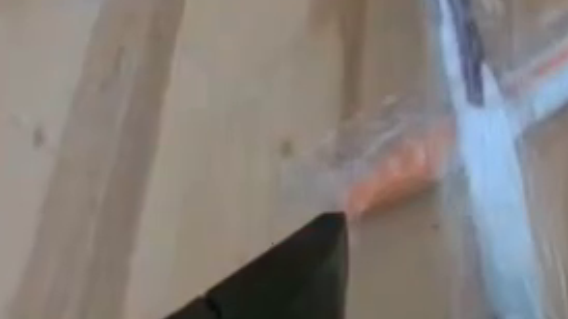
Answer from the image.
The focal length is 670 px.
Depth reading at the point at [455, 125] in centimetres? approx. 14.2 cm
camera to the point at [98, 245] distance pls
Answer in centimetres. approx. 15.9 cm
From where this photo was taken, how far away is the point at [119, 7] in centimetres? approx. 18.1 cm
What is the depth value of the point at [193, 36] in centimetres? approx. 17.1 cm
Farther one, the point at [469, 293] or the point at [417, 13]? the point at [417, 13]
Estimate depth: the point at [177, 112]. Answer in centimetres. approx. 16.5 cm
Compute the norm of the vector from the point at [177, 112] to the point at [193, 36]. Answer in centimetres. approx. 2.1 cm
